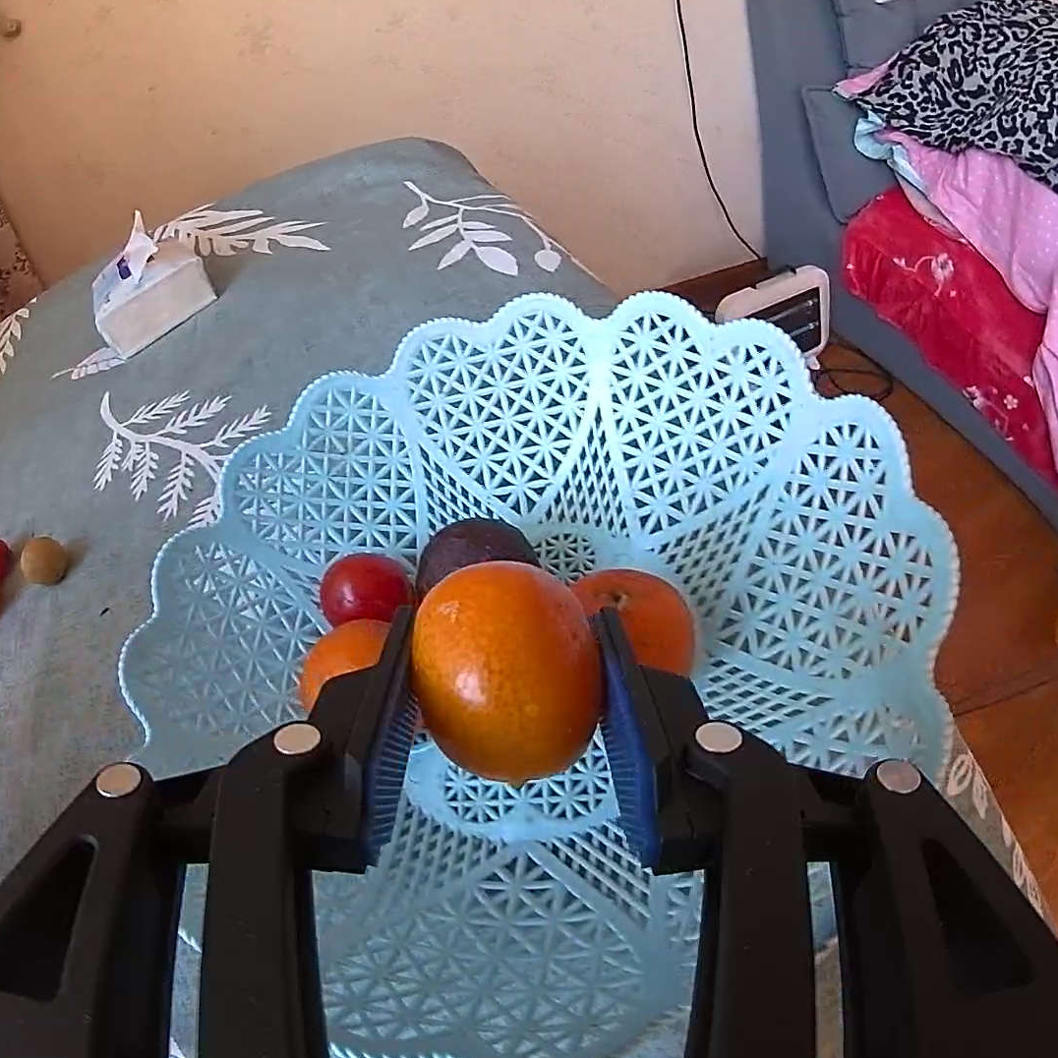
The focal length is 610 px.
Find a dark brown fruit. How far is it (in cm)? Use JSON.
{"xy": [467, 542], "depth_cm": 17.2}
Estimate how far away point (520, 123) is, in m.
1.141
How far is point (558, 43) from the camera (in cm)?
103.9
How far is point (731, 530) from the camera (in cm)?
17.1
